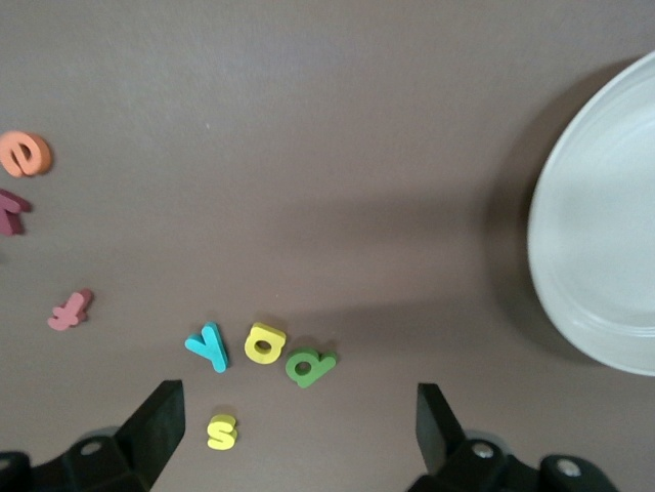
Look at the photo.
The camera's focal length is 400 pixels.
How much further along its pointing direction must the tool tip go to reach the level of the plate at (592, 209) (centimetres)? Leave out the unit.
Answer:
8.3
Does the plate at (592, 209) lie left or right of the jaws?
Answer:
right
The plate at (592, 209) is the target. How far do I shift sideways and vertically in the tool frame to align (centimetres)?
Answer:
17.1 right, 7.4 up
